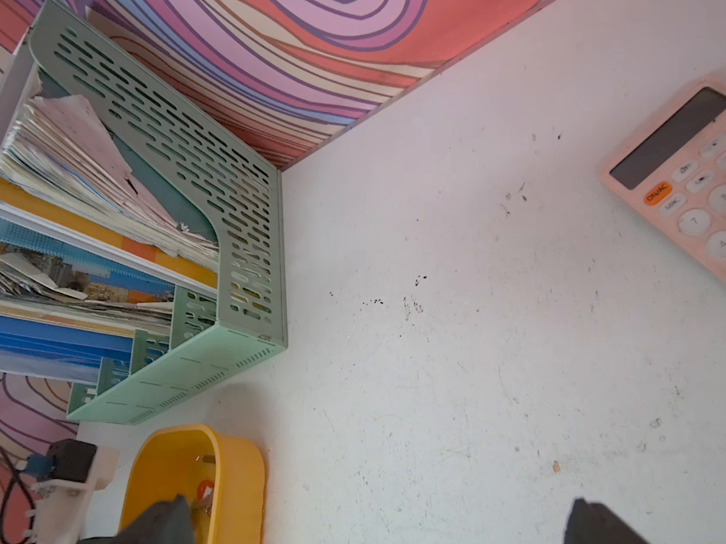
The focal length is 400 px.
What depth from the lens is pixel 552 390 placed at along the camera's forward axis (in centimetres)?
26.7

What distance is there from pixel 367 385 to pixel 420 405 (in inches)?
2.41

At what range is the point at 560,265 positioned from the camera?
0.295 metres

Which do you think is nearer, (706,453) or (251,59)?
(706,453)

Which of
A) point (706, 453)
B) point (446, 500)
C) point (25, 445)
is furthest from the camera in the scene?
point (25, 445)

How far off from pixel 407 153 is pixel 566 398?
0.289 m

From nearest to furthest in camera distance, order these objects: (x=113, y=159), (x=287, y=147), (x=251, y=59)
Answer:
(x=113, y=159)
(x=251, y=59)
(x=287, y=147)

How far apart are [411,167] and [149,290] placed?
32.9 cm

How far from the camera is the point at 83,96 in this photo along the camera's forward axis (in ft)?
1.231

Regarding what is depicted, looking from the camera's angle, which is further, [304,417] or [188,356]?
[188,356]

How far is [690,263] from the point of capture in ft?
0.802

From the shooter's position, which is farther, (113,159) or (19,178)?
(113,159)

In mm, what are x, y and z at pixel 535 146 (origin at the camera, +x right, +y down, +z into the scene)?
(152, -101, 347)

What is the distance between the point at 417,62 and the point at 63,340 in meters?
0.525

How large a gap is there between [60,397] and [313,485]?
2.189 feet

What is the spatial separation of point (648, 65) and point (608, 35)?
5.0 centimetres

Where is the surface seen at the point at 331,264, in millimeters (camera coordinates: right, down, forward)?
(-35, -6, 458)

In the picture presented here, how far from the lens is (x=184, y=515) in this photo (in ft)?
0.307

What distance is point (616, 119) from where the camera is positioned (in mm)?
310

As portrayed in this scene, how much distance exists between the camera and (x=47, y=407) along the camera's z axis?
75.3 centimetres

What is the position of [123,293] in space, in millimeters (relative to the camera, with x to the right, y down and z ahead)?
(-267, 24, 462)

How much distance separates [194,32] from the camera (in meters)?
0.470

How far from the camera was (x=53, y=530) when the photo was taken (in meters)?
0.328
